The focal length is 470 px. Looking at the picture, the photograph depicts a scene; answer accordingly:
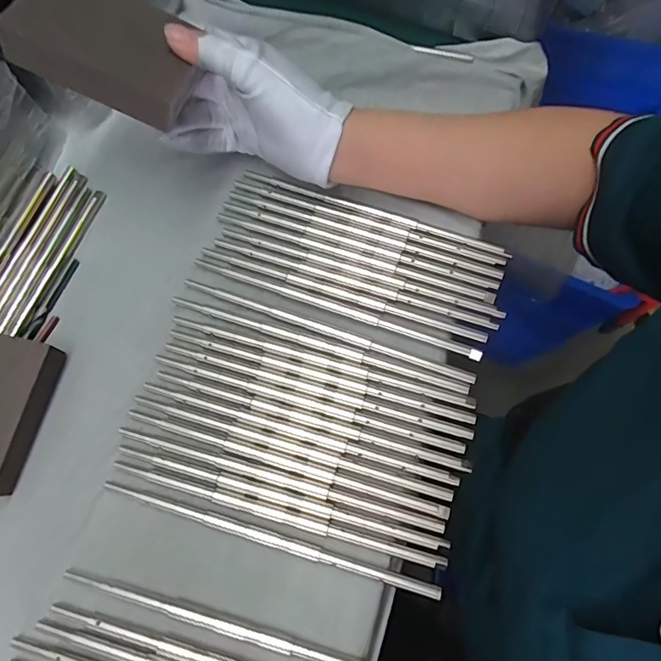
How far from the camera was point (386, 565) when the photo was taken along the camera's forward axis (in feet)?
0.925

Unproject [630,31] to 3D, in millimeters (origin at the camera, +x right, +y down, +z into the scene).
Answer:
(673, -672, 1057)

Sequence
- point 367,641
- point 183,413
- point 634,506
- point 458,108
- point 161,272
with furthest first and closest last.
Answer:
1. point 458,108
2. point 161,272
3. point 183,413
4. point 367,641
5. point 634,506

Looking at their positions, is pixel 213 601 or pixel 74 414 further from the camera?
pixel 74 414

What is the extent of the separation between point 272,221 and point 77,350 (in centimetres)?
16.7

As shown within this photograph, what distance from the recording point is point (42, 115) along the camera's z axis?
1.212ft

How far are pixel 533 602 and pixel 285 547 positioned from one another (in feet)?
0.449

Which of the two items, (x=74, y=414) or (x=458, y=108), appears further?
(x=458, y=108)

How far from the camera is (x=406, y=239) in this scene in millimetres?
348

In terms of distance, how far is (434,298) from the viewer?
0.332m

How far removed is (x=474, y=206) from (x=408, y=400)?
149mm

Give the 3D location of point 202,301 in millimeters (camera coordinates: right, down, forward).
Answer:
(-92, -21, 339)

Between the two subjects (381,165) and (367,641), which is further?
(381,165)

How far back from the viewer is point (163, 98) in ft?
0.947

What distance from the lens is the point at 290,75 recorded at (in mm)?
291

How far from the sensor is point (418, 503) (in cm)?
28.9

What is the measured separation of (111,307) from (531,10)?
39.3 cm

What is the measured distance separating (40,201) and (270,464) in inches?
10.64

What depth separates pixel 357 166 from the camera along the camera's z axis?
0.324 meters

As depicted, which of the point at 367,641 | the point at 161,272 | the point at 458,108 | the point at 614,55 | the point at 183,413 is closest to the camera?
the point at 367,641

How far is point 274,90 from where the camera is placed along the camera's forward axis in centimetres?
29.1

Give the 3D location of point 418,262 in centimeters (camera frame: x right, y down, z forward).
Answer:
(6.4, -4.9, 34.1)

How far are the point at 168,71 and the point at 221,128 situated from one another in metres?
0.059
